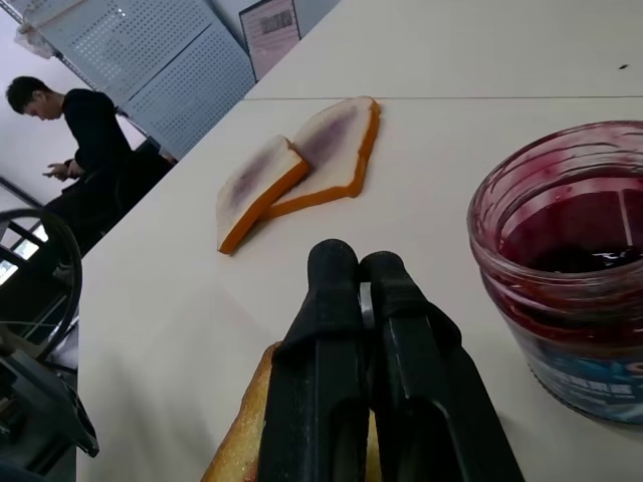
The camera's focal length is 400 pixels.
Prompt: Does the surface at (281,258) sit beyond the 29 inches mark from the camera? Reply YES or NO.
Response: NO

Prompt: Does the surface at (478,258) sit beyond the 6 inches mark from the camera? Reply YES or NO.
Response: NO

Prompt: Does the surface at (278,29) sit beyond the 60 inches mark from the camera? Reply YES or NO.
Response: NO

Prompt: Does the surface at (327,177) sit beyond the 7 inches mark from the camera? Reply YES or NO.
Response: YES

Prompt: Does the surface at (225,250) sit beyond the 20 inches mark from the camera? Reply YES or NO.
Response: NO

